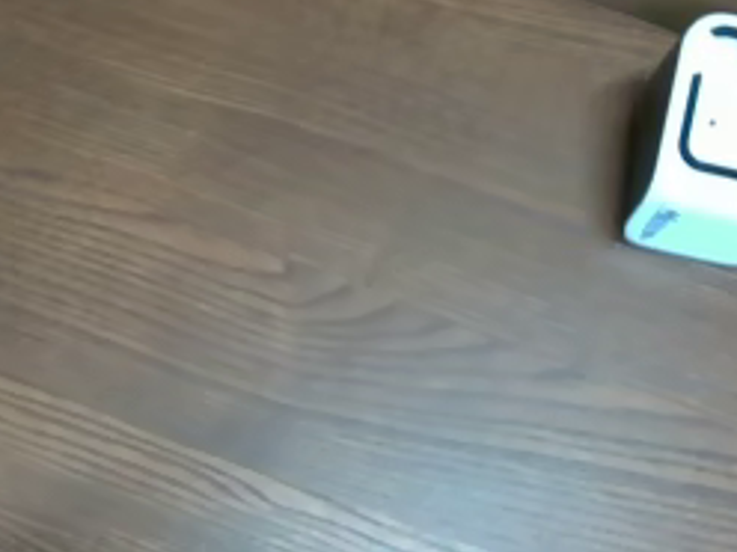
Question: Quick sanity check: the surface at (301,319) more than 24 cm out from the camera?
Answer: yes

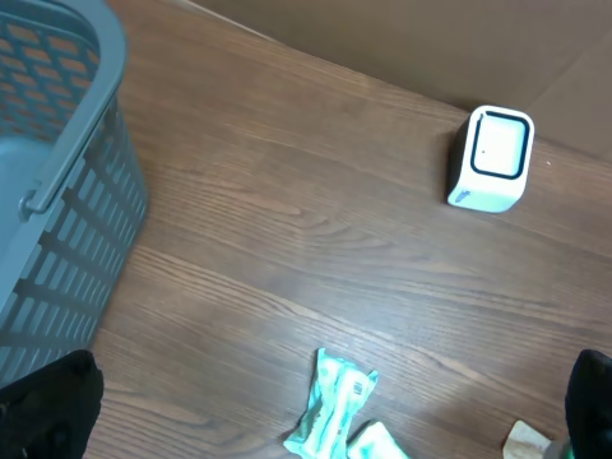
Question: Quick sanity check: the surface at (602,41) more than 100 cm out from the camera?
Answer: no

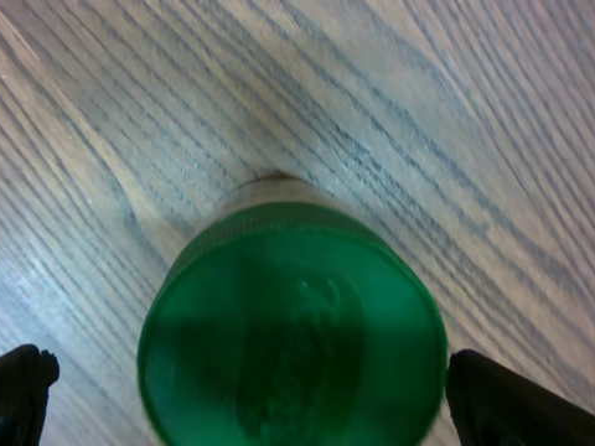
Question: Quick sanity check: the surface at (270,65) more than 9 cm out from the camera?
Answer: yes

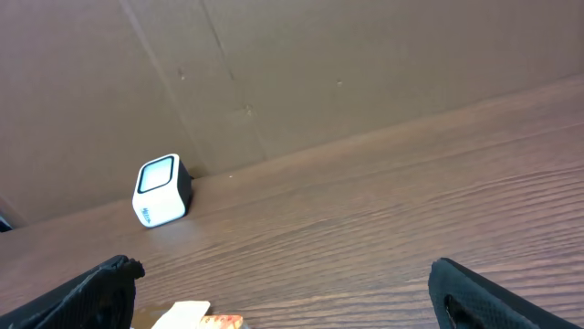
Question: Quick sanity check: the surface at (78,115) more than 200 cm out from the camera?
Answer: no

